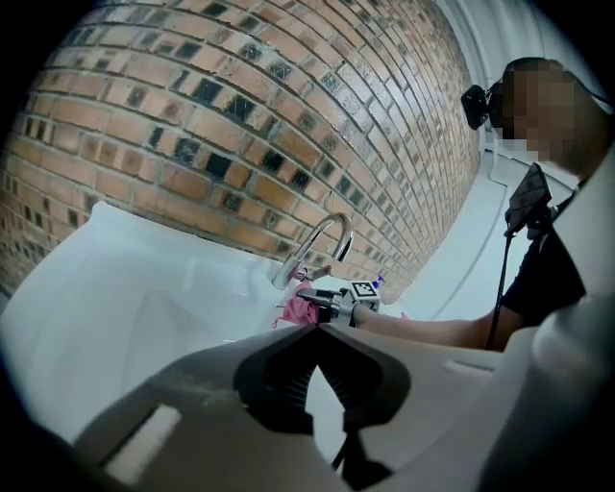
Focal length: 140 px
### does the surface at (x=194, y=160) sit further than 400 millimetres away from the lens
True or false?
false

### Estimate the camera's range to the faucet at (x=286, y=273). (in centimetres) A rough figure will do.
38 centimetres

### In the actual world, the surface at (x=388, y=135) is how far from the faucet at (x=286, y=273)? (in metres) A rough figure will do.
0.53 metres

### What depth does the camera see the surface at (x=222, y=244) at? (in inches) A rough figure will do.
13 inches

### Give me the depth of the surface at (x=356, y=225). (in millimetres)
504 millimetres

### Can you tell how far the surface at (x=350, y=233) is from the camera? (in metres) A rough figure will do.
0.24 metres

